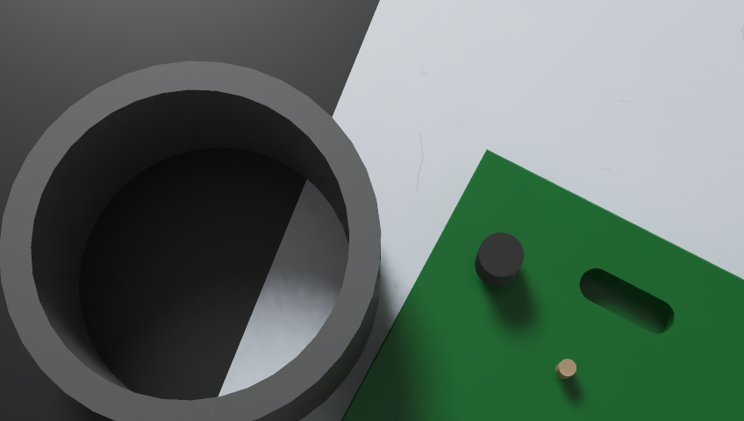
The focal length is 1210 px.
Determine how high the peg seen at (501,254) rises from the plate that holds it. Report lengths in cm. About 1.3 cm
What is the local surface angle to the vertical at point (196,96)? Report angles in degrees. About 0°
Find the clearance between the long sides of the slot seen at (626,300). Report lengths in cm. About 0.9 cm
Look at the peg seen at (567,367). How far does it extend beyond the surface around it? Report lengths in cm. About 0.6 cm
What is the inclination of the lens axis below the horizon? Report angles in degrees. About 76°
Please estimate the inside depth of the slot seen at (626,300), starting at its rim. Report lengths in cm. About 0.9 cm
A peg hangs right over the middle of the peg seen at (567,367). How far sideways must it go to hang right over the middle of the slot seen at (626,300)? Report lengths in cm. About 2.5 cm
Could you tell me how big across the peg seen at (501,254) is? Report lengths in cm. About 1.2 cm
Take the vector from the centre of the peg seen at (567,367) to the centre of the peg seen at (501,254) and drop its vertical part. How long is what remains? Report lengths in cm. About 3.3 cm
